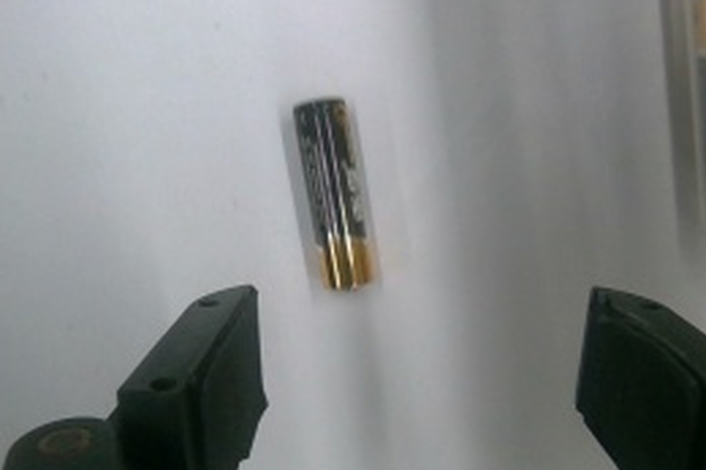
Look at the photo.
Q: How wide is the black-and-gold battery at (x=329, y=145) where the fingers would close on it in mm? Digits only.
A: 14
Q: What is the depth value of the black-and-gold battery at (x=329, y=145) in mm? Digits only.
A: 151
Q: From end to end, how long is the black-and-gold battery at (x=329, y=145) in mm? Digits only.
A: 49
